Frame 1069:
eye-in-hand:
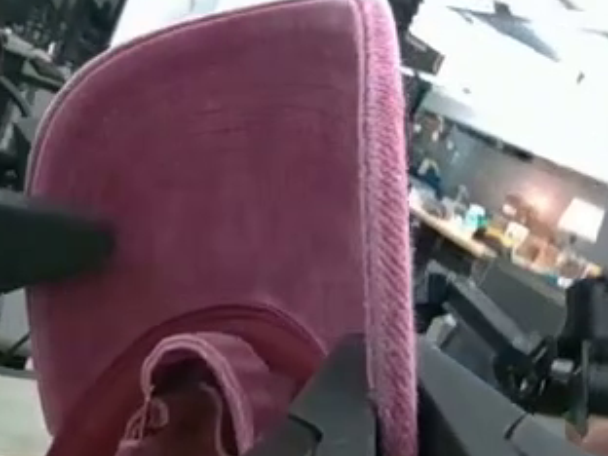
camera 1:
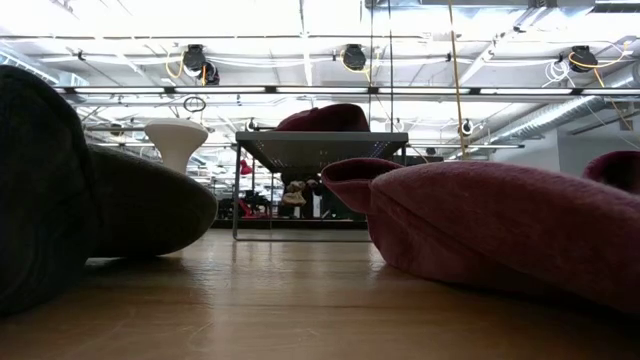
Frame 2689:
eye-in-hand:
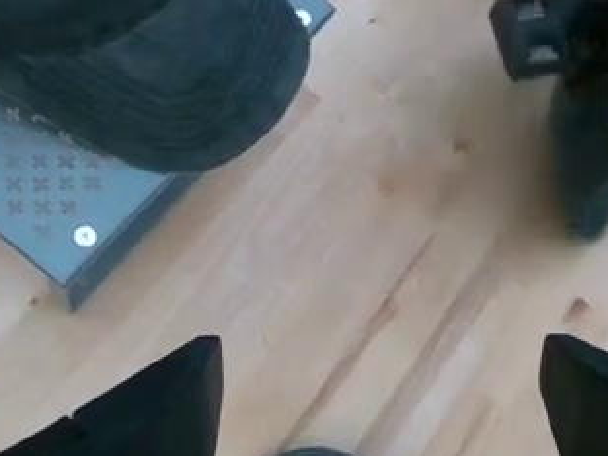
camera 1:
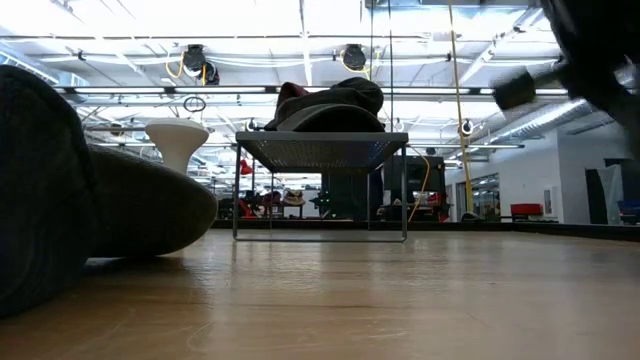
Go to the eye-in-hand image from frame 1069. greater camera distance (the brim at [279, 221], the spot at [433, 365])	brim at [279, 221]
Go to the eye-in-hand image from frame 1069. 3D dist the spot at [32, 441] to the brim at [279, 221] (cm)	81.1
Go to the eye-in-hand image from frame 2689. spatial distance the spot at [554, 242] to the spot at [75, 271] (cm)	41.9
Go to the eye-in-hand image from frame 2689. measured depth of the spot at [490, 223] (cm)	53.3
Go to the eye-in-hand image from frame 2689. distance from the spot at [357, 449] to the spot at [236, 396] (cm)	9.8
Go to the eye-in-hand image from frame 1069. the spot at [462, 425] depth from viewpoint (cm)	7.1
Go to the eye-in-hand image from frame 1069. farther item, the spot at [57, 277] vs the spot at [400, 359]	spot at [57, 277]
